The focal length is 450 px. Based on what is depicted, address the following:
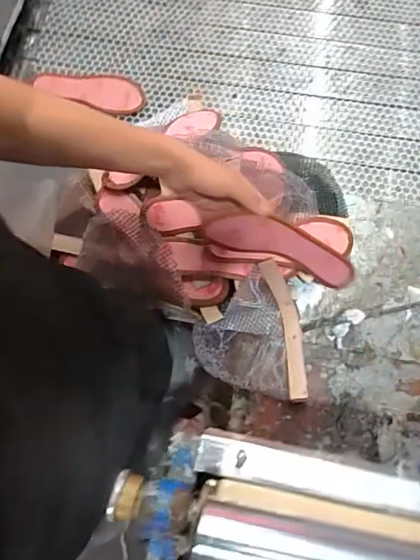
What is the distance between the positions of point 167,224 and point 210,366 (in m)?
0.22

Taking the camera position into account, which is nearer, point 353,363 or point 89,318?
point 89,318

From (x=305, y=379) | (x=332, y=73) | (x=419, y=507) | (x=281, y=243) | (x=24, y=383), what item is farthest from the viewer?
(x=332, y=73)

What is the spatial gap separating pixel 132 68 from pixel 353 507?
81.5 centimetres

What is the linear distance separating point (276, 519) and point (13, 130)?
16.04 inches

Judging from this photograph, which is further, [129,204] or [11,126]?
[129,204]

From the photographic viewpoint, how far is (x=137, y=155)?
0.49m

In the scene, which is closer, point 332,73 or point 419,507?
point 419,507

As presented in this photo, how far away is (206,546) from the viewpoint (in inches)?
14.01

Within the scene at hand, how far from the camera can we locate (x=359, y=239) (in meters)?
0.71

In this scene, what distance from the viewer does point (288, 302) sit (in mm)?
664

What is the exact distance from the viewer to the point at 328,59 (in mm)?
818

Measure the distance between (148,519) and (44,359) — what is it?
0.590 ft

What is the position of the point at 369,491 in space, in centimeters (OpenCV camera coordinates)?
(14.4, 18.6, 41.6)

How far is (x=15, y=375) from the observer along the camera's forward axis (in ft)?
1.00

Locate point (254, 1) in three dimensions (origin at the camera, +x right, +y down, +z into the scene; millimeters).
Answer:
(89, -578, 853)

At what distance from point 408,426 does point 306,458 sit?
11.77 inches

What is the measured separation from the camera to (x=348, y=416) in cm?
66.5

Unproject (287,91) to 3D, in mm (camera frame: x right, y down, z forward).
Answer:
(150, -367, 817)

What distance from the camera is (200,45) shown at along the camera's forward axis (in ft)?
2.79

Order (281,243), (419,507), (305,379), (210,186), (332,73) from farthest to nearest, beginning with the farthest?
(332,73) > (305,379) > (281,243) > (210,186) > (419,507)

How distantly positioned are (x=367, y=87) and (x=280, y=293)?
0.46 m

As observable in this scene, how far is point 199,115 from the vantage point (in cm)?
74.5
